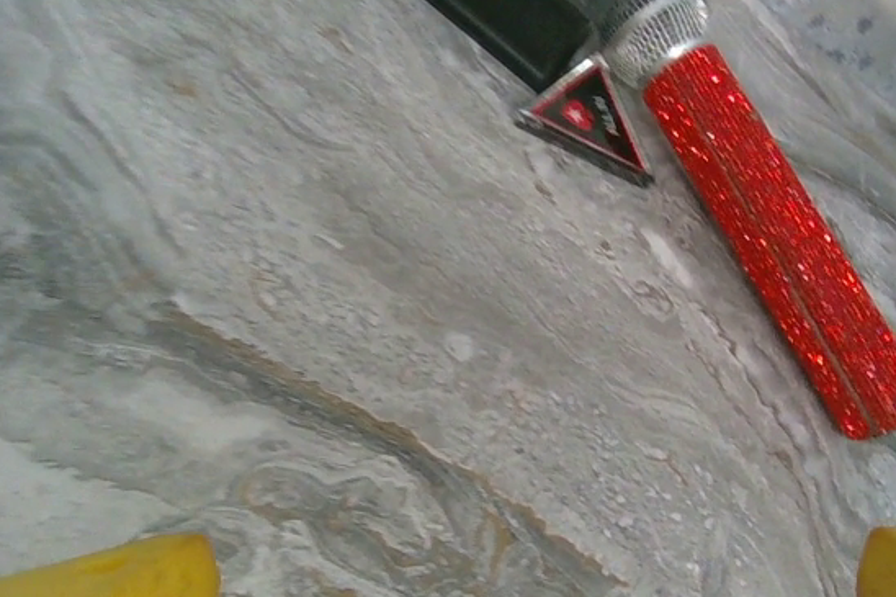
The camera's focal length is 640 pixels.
Tell me how to nudge the arm so it's aiming right at the small red triangle at pixel (x=586, y=116).
=> Just 2.3 centimetres right and 3.4 centimetres up.
Compute the distance between the fingertips and the glittery red stick at pixel (x=780, y=244).
=> It measures 22.2 centimetres.
Approach-axis distance from fingertips to the small red triangle at pixel (x=586, y=116), please.
=> Approximately 22.3 centimetres.
